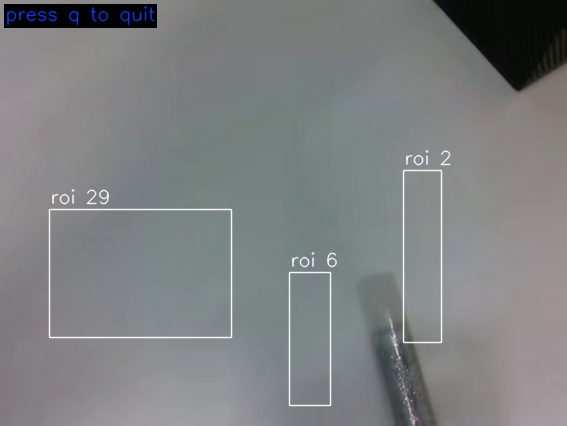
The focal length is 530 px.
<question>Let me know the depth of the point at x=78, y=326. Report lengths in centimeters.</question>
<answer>21.9 centimeters</answer>
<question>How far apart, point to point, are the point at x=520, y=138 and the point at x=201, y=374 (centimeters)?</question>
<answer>16.6 centimeters</answer>
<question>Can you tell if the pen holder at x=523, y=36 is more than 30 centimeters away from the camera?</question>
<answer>No</answer>
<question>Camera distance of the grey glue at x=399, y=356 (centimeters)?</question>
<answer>20.8 centimeters</answer>
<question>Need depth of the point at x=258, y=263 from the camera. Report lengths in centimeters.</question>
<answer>22.3 centimeters</answer>
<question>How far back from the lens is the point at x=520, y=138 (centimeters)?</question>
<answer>23.4 centimeters</answer>
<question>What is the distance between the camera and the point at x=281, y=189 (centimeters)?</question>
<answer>23.3 centimeters</answer>
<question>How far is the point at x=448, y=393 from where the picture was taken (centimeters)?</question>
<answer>20.3 centimeters</answer>
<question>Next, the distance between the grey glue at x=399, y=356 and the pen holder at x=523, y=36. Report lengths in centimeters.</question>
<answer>13.6 centimeters</answer>
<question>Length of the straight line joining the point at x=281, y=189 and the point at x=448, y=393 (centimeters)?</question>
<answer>10.5 centimeters</answer>
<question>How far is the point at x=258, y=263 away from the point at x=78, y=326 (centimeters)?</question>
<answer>7.7 centimeters</answer>
